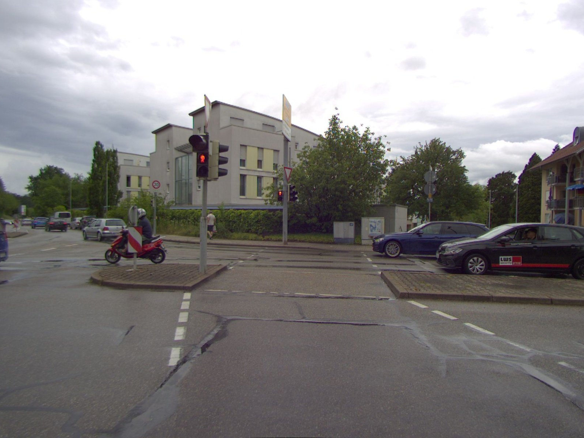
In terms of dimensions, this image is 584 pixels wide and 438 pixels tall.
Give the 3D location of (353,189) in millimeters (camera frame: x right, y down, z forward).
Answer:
(3619, -1678, 21149)

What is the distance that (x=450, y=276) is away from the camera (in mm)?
7815

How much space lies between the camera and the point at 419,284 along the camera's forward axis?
6903 mm

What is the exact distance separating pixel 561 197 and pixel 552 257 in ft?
129

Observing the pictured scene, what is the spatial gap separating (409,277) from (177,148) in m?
43.5

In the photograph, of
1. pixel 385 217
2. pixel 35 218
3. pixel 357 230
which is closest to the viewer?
pixel 357 230

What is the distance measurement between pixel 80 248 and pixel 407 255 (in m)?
11.5

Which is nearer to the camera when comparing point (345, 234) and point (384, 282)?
point (384, 282)

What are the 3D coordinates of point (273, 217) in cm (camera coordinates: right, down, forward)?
(-112, -10, 2196)

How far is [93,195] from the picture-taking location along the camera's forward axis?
191ft

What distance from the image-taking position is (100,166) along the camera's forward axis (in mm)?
58542

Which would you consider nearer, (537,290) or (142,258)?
(537,290)

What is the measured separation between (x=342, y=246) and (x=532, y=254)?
10.6 metres

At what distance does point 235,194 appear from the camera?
3495 centimetres

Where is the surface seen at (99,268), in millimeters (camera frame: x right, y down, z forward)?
(-4173, 1033, 7787)

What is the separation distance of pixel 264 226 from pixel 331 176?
5.24 metres

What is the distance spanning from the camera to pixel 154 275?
22.9 feet

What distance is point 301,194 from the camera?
70.1 feet

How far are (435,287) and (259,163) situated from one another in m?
31.5

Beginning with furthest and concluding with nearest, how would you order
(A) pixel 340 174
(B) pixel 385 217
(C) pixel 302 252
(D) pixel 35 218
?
(D) pixel 35 218 → (B) pixel 385 217 → (A) pixel 340 174 → (C) pixel 302 252

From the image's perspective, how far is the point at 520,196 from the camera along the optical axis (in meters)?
76.0

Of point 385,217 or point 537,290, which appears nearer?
point 537,290

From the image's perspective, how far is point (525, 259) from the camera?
9.31 metres
